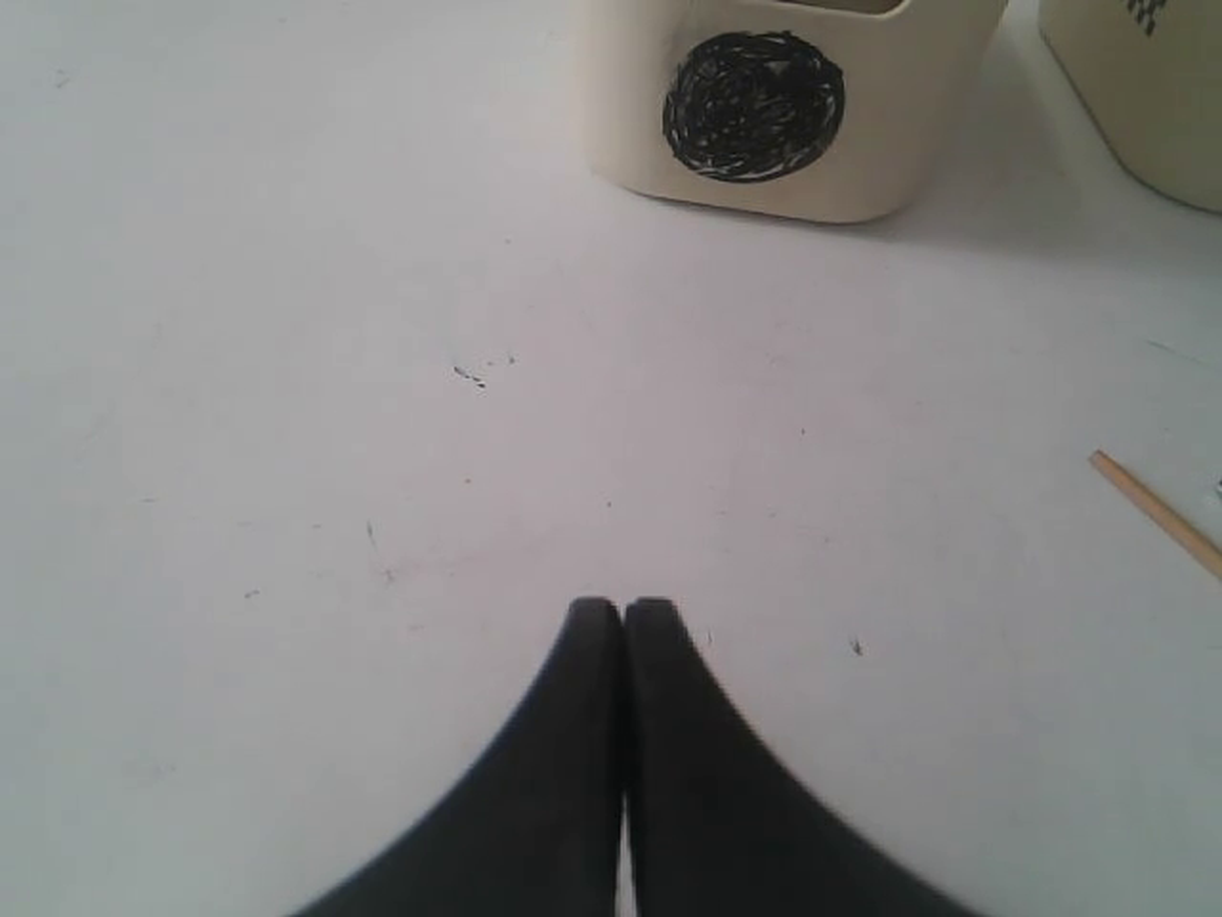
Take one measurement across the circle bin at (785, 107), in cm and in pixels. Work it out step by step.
Physical size ≈ 11.3 cm
Edge pixels: (579, 111), (955, 111)
Size in the image = 955 − 579 = 376 px
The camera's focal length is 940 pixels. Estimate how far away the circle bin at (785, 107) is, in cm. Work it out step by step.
Depth = focal length × physical size ÷ size in the image = 940 × 11.3 ÷ 376 = 28.2 cm
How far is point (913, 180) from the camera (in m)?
0.300
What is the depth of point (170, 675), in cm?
20.6
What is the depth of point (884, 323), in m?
0.288
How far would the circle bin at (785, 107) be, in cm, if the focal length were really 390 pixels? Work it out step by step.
Depth = focal length × physical size ÷ size in the image = 390 × 11.3 ÷ 376 = 11.7 cm
